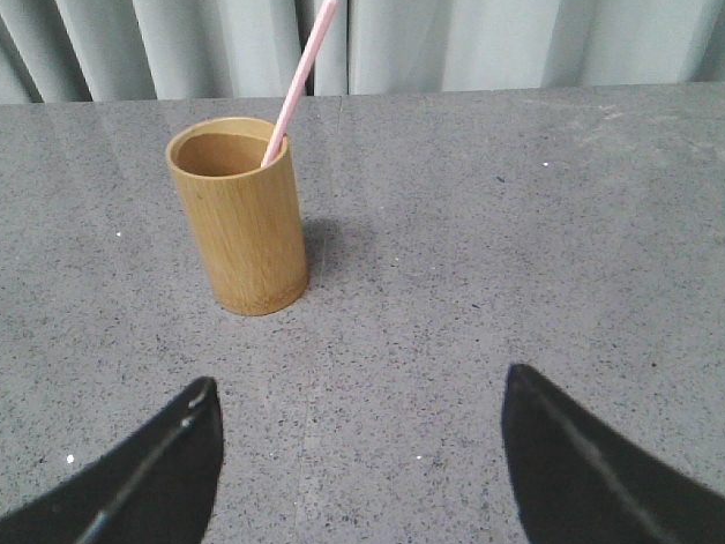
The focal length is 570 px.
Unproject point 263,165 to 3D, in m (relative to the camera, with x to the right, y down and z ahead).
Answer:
(-0.068, -0.073, 0.389)

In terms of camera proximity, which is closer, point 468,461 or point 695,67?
point 468,461

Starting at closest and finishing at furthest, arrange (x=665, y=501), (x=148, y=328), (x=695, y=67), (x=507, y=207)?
(x=665, y=501)
(x=148, y=328)
(x=507, y=207)
(x=695, y=67)

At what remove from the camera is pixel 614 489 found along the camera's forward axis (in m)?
0.072

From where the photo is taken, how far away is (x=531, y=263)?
1.552 ft

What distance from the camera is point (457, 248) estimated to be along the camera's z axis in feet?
1.606

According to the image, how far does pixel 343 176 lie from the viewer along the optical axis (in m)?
0.577

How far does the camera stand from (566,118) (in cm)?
64.0

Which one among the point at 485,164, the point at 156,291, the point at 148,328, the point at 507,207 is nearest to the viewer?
the point at 148,328

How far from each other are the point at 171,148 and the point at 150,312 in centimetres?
13.9

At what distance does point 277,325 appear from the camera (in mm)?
433

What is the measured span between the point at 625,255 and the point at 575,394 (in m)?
0.154

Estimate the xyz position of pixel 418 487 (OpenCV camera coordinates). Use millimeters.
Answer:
(33, 126, 339)

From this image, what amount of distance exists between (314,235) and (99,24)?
40.3 centimetres

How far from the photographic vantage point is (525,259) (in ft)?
1.568

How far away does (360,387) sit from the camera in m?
0.390

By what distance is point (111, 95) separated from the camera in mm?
722

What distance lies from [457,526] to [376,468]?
56mm

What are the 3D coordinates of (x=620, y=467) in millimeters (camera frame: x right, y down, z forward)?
(34, 26, 77)

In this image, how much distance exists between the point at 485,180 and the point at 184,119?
0.360 m

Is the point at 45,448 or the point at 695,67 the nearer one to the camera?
the point at 45,448

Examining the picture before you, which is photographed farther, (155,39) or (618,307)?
(155,39)

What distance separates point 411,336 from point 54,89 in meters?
0.583
